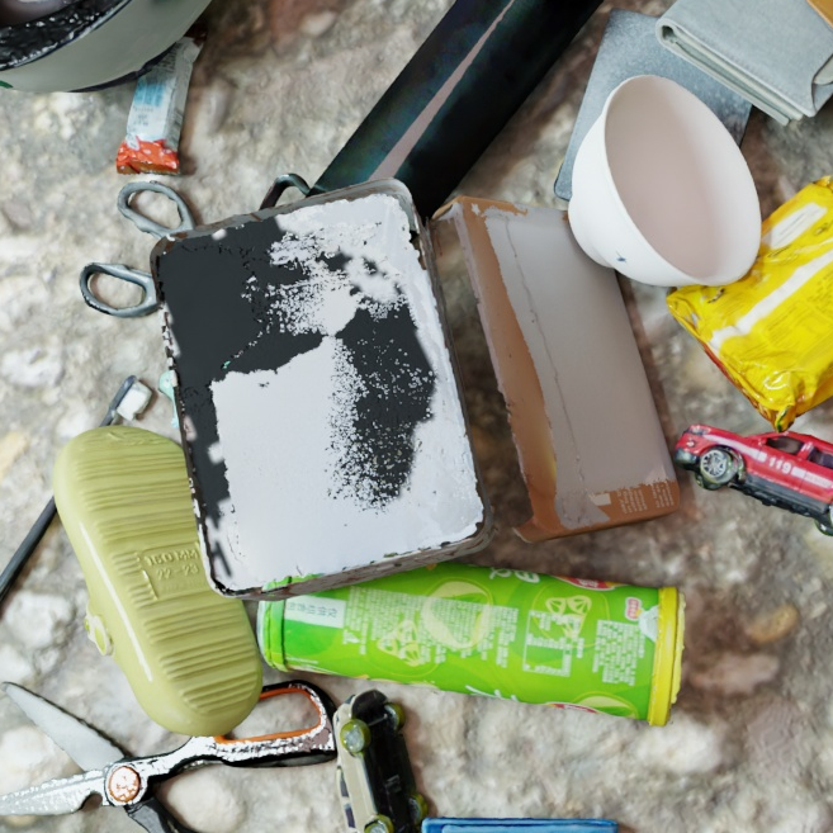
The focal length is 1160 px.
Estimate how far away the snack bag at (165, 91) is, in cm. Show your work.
Opposite edges: (198, 25), (170, 175)
True size across the line of sight ≈ 9.5 cm
Apparent size = √((198 − 170)² + (175 − 25)²) = 153 px
Distance from the camera = focal length × true size / apparent size = 1160 × 9.5 / 153 = 72.0 cm
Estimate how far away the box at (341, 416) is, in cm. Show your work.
Opposite edges: (275, 205), (355, 580)
True size across the line of sight ≈ 19.0 cm
Apparent size = √((355 − 275)² + (580 − 205)²) = 383 px
Distance from the camera = focal length × true size / apparent size = 1160 × 19.0 / 383 = 57.5 cm
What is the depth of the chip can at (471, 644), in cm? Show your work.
Opposite edges: (258, 609), (682, 658)
True size across the line of sight ≈ 22.6 cm
Apparent size = √((682 − 258)² + (658 − 609)²) = 427 px
Distance from the camera = focal length × true size / apparent size = 1160 × 22.6 / 427 = 61.4 cm
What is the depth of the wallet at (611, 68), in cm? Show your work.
Opposite edges: (626, 9), (565, 201)
True size across the line of sight ≈ 11.7 cm
Apparent size = √((626 − 565)² + (201 − 9)²) = 201 px
Distance from the camera = focal length × true size / apparent size = 1160 × 11.7 / 201 = 67.5 cm
